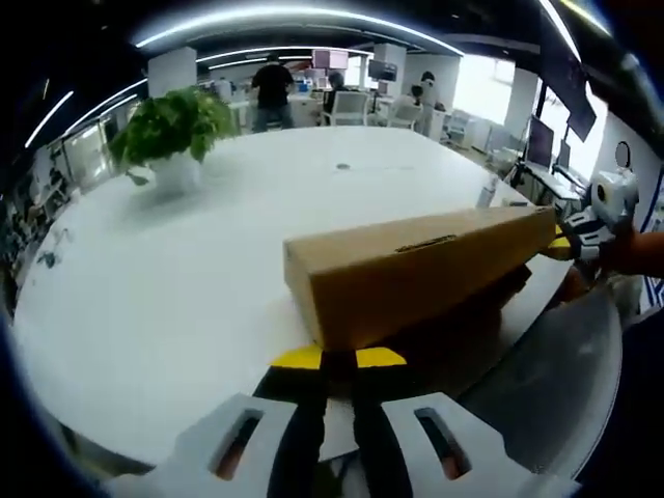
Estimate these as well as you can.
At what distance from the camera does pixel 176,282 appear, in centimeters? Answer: 28.1
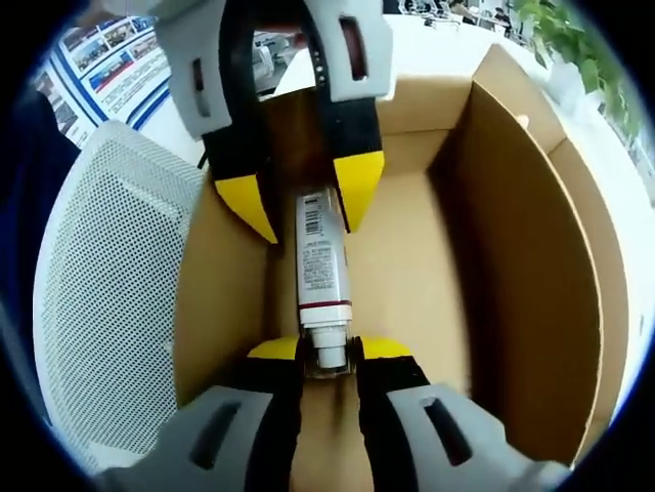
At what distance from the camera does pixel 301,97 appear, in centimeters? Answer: 10.3
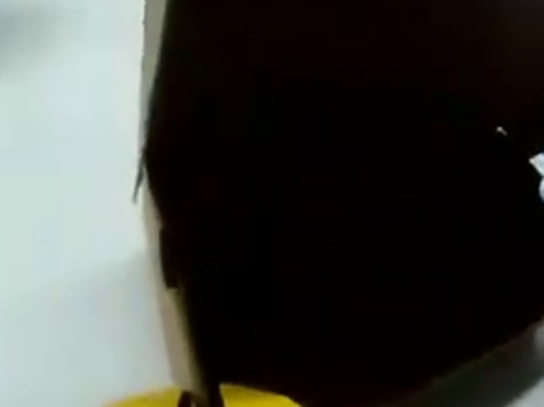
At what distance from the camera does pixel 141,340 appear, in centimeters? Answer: 21.3
